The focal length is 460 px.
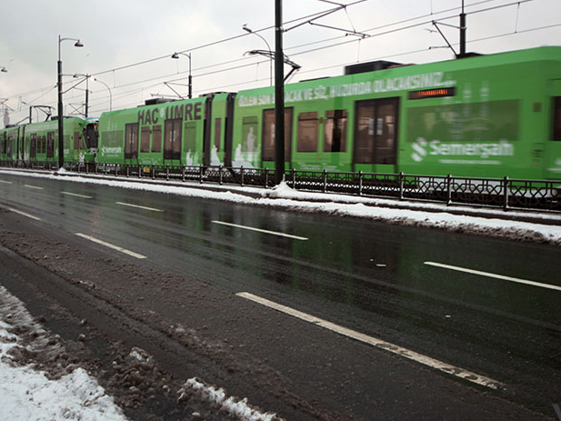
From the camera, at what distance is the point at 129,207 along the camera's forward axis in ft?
45.0

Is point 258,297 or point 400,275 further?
point 400,275

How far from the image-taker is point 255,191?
705 inches

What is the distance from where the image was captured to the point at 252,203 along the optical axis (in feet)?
52.0

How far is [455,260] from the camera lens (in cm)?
722

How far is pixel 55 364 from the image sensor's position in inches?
140

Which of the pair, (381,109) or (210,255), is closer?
(210,255)

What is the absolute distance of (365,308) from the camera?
190 inches

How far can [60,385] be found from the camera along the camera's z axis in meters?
3.23

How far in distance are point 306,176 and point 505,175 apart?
24.9 feet

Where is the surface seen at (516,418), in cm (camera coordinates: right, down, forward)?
(141, 123, 284)

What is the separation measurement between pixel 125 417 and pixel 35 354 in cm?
136

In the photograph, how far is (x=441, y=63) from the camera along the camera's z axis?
545 inches

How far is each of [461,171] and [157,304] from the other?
11.1m

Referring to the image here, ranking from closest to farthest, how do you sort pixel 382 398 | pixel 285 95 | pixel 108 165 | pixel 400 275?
pixel 382 398, pixel 400 275, pixel 285 95, pixel 108 165

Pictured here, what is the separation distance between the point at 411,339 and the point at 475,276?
2638mm

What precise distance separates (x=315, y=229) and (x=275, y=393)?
7341 millimetres

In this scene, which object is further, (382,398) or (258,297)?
(258,297)

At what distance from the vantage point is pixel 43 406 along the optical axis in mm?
2959

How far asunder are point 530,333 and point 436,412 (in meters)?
1.80

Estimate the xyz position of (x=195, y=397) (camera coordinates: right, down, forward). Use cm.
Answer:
(-55, 120, 310)

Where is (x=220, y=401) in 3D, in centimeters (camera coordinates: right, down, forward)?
(-38, 120, 304)

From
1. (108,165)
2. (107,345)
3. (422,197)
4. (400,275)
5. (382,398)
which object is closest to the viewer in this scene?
(382,398)
